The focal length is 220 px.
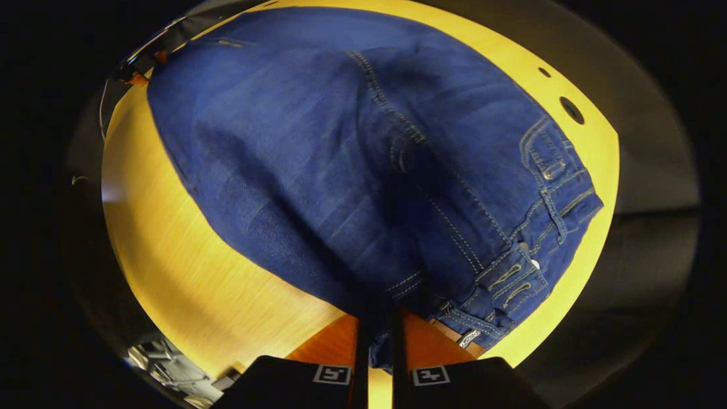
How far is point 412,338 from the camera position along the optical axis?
0.088m

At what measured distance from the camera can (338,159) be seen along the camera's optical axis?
5.29 inches

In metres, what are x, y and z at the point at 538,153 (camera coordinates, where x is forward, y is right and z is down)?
(0.143, 0.157, -0.056)

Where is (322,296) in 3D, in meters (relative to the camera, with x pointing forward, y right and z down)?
(0.122, -0.026, 0.064)

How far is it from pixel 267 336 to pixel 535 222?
0.246 m

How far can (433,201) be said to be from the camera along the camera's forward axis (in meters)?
0.136

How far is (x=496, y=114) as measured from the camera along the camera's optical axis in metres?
0.146

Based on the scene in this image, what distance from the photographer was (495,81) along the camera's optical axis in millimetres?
152

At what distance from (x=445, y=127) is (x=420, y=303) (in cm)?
14.2

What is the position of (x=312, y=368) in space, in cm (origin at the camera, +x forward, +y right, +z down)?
(5.9, -2.1, 7.1)

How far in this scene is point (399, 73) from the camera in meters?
0.147

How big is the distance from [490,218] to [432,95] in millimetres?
117

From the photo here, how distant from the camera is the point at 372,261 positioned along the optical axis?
0.128 m

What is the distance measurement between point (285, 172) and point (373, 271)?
9.0 centimetres

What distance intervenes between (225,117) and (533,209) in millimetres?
260

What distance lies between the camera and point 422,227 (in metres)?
0.134

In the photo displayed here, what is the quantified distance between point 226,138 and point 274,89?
2.15 inches

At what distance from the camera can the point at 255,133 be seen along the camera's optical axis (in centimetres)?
13.2
